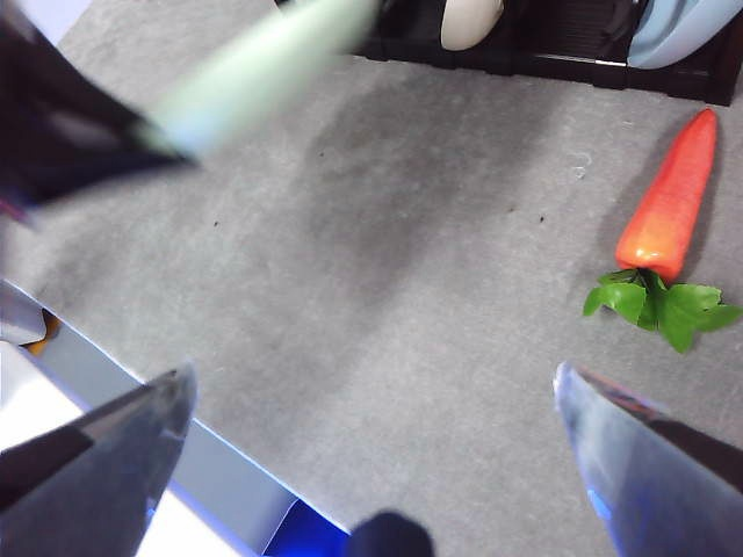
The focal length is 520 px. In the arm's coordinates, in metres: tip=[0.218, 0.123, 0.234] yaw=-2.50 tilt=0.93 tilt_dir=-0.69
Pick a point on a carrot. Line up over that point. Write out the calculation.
Carrot: pixel (670, 221)
Going straight down, the gripper lands at: (491, 496)
Offset right in the picture: about 0.129 m
Offset up in the picture: about 0.148 m
Picture right, in the arm's axes = (cos(yaw), sin(yaw)) = (cos(-2.50), sin(-2.50)) = (-0.801, -0.598)
Picture up, in the arm's axes = (-sin(yaw), cos(yaw)) = (0.598, -0.801)
Move = offset right * picture right + offset up * picture up = 0.129 * (-0.801, -0.598) + 0.148 * (0.598, -0.801) = (-0.015, -0.196) m
New position = tip + move = (0.218, 0.123) + (-0.015, -0.196) = (0.203, -0.073) m
Distance to move = sqrt((-0.015)^2 + (-0.196)^2) = 0.197 m
Lined up before the move (within 0.02 m)? 0.197 >= 0.02, so no
